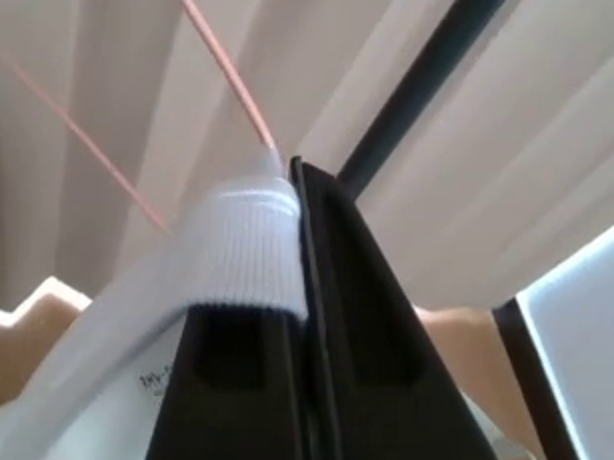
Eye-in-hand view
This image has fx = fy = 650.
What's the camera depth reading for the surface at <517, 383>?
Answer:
161.8 centimetres
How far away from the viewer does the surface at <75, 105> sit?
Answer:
81.7 centimetres
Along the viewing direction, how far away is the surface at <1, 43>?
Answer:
70.9 centimetres
